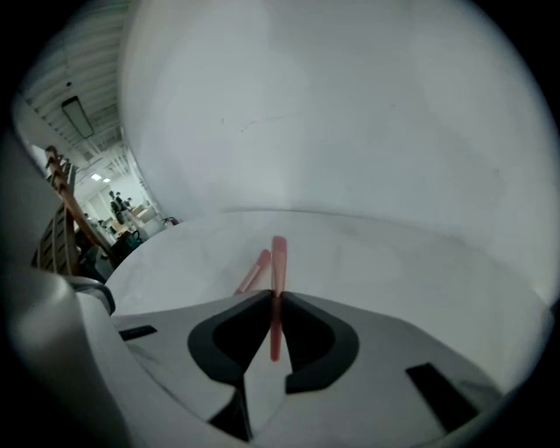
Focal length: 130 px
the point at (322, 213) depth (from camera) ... 24.3 centimetres.
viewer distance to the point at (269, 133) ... 20.7 centimetres.
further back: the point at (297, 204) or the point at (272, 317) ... The point at (297, 204).
